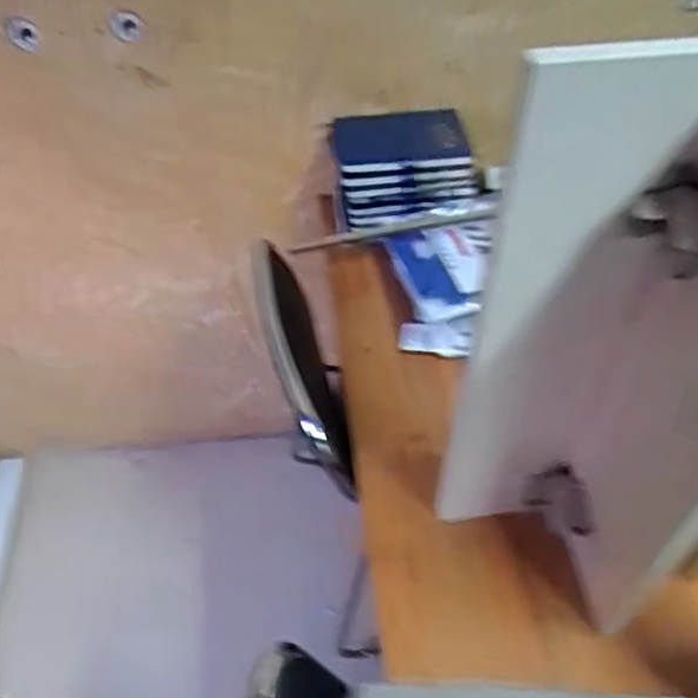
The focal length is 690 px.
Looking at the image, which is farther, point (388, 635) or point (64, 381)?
point (64, 381)

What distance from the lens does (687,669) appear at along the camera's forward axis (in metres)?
0.701

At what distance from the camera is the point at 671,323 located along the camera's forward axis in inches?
20.35

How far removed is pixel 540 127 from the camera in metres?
0.456

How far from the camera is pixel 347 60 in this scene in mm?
1057

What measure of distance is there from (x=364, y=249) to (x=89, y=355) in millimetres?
663

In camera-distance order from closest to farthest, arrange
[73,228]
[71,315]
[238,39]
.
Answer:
1. [238,39]
2. [73,228]
3. [71,315]

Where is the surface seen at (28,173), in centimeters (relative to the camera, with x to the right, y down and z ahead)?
(-49.8, -27.3, 106.8)

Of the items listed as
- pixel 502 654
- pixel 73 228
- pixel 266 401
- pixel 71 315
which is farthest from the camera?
pixel 266 401

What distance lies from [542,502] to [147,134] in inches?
31.08

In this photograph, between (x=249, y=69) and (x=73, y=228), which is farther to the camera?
(x=73, y=228)

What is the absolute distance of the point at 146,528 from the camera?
167.3 cm

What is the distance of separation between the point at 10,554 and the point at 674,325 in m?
1.622

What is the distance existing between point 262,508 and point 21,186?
904mm

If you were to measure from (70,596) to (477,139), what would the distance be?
4.531 ft

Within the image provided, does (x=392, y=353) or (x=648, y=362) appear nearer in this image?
(x=648, y=362)

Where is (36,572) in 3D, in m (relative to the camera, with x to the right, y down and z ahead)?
(-0.748, 0.533, 1.641)

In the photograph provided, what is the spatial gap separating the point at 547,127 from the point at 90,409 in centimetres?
131.6

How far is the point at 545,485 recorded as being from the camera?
77.7cm

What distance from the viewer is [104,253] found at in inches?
47.70

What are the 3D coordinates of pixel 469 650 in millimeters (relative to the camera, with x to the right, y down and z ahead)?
(136, 343, 785)

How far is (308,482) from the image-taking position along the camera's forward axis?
5.251 ft

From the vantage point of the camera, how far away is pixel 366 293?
1052 millimetres
